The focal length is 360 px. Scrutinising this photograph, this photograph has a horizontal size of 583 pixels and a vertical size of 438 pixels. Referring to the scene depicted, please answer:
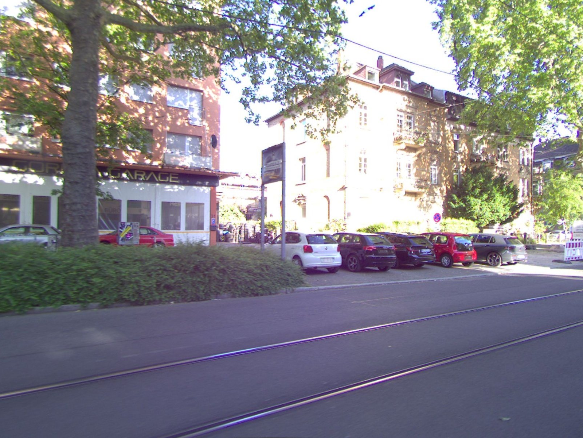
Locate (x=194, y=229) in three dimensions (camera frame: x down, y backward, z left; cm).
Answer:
(62, -2229, 612)

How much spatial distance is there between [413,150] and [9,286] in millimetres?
31871

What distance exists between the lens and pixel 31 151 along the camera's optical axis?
16.7 meters

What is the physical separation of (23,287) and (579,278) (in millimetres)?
14501

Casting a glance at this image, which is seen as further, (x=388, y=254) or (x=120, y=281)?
(x=388, y=254)

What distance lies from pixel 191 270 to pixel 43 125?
1258 cm

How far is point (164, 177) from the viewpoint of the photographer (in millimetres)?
21151

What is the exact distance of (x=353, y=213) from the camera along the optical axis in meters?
29.4

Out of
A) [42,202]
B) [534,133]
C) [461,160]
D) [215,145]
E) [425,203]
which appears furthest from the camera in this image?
[461,160]

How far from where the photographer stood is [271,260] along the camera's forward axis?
988 centimetres

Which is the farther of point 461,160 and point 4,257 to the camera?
point 461,160

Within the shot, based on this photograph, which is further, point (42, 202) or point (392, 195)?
point (392, 195)

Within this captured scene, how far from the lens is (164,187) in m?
21.3

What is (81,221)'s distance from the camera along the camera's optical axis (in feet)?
27.6

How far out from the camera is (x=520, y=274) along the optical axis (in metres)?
12.6

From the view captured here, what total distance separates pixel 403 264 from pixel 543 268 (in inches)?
213

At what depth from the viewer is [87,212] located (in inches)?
336

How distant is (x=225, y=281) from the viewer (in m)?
8.65

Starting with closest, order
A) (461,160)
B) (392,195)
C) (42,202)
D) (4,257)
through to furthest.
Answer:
(4,257), (42,202), (392,195), (461,160)

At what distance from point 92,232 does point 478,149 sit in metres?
40.7

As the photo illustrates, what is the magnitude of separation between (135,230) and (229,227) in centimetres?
2048

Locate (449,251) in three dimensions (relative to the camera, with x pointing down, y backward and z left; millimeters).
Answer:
(1349, -15787, -6779)

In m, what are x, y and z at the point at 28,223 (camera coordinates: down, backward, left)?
(0.19, -15.70, 11.88)
